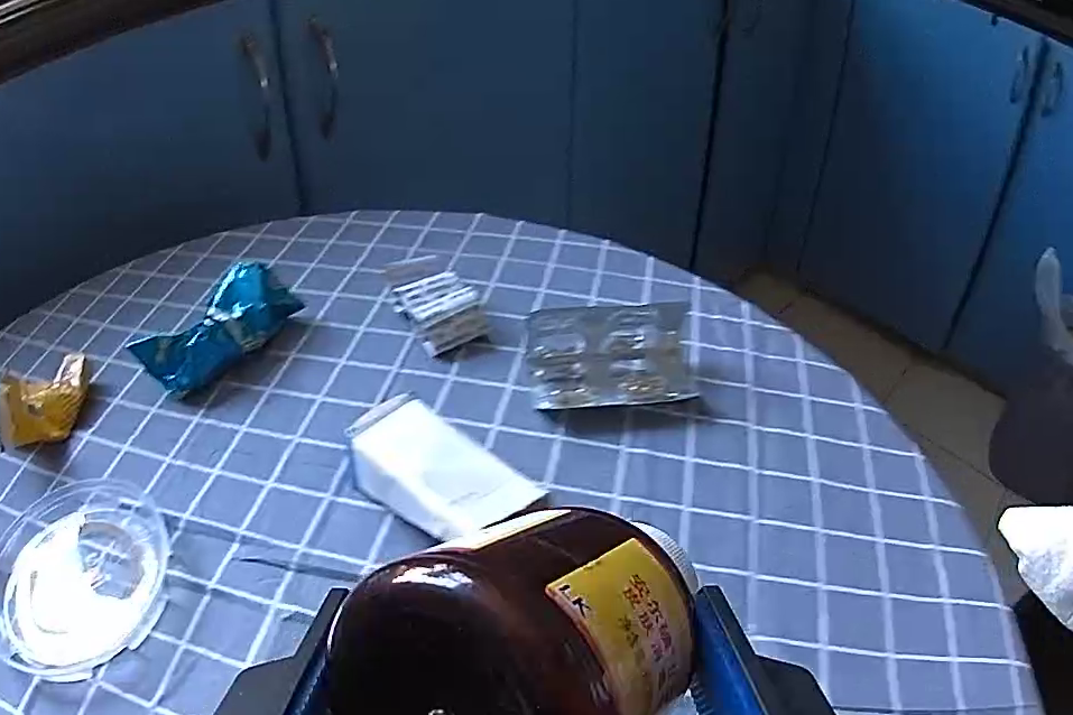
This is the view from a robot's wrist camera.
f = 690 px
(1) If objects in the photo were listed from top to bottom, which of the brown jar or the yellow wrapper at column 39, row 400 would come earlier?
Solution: The yellow wrapper.
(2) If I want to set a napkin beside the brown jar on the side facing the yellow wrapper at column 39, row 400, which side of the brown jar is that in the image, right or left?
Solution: Left.
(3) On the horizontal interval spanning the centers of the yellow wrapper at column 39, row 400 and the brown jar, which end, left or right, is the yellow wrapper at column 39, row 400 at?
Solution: Left.
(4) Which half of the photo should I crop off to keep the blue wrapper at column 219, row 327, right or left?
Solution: Right.
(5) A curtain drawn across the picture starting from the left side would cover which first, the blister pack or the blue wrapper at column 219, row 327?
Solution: The blue wrapper.
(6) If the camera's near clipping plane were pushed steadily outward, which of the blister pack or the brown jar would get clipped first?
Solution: The brown jar.
